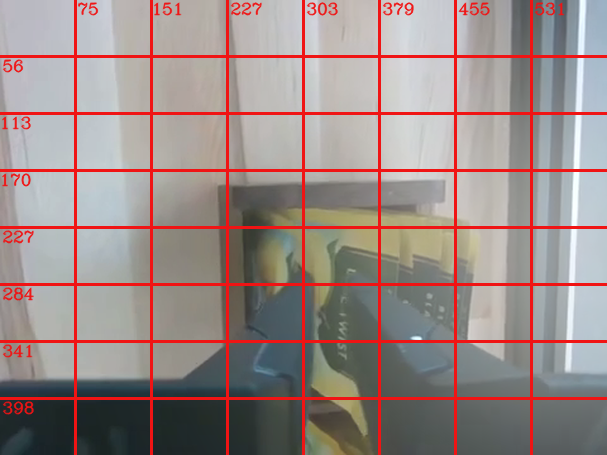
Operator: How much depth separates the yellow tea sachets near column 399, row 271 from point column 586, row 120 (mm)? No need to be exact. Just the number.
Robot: 102
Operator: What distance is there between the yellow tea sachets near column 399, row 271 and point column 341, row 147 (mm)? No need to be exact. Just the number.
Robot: 97
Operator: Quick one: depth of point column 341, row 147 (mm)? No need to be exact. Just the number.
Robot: 191
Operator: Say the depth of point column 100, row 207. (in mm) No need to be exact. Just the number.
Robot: 174
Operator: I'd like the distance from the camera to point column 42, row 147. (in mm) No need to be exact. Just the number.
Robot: 168
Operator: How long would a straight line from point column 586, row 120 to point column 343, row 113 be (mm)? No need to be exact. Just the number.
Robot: 127
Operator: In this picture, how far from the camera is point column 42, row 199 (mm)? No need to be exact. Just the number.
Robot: 170
